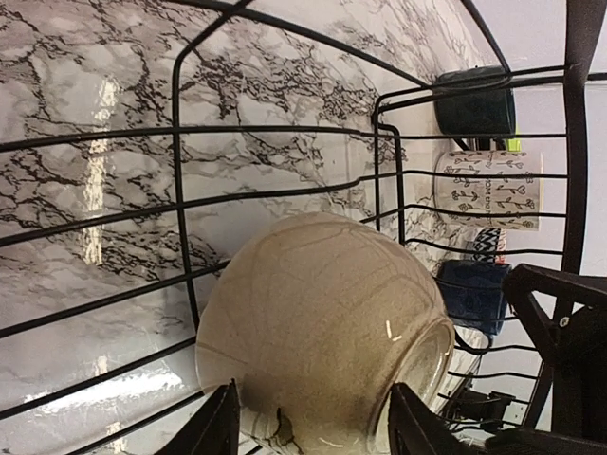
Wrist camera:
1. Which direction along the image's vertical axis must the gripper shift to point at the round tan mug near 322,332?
up
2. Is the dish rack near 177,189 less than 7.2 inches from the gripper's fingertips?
Yes
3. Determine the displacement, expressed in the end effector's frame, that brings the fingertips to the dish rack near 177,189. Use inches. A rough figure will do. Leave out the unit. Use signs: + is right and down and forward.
[-2, -2, 2]
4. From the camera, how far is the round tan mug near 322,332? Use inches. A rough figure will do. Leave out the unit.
4
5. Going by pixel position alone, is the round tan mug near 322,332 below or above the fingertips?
Above
